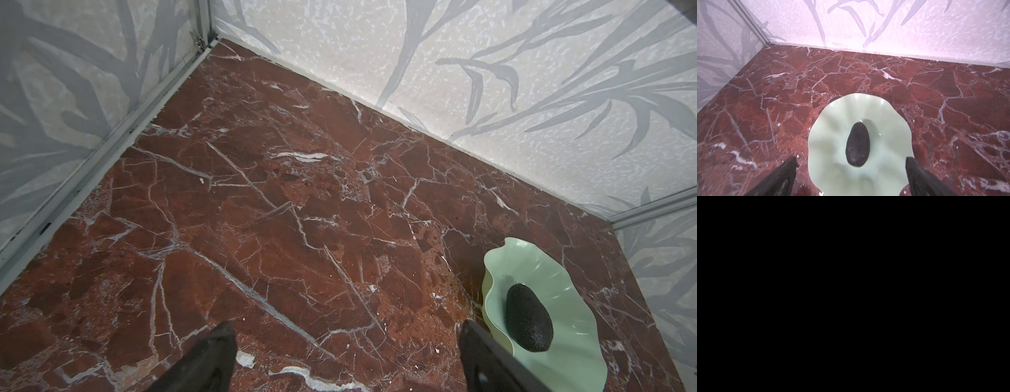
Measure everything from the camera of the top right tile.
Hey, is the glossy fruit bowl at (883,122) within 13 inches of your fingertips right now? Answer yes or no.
Yes.

